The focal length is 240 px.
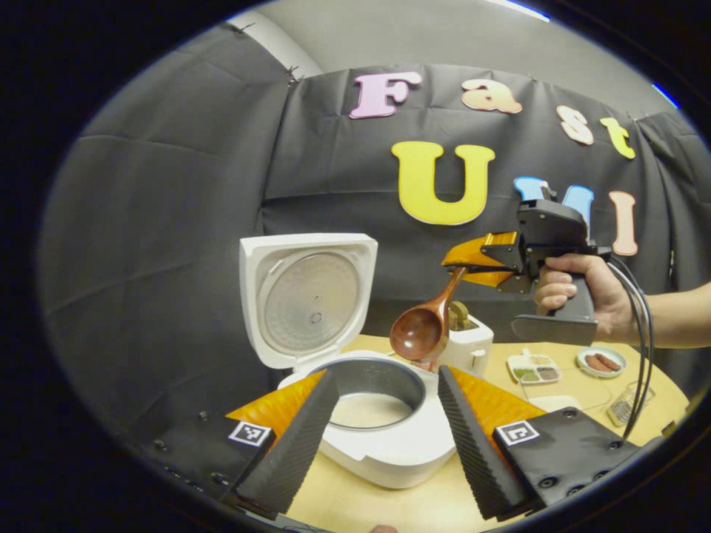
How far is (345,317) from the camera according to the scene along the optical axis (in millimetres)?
485

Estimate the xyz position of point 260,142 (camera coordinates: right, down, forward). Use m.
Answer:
(-0.409, -0.569, 0.789)

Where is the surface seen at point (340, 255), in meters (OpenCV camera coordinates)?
(-0.026, -0.022, 0.399)

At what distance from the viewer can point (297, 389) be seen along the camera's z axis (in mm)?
117

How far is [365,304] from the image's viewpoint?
507 mm

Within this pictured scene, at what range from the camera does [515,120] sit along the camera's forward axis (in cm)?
59.7

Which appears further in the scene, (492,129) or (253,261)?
(492,129)

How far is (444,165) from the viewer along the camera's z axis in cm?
72.0

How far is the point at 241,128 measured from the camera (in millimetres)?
690

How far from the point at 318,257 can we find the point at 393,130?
0.700 meters

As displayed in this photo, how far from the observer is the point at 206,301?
66.9 centimetres

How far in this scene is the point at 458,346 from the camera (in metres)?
0.520

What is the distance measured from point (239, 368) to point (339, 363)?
56.6 cm

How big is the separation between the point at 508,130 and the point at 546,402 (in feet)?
3.459

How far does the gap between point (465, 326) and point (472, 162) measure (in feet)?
2.072

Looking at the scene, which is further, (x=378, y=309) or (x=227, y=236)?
(x=378, y=309)

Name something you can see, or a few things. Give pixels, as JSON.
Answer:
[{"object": "rice cooker", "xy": [389, 437]}, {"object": "wooden spoon", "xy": [425, 322]}]

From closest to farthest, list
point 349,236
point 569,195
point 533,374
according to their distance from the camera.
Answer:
point 349,236, point 533,374, point 569,195
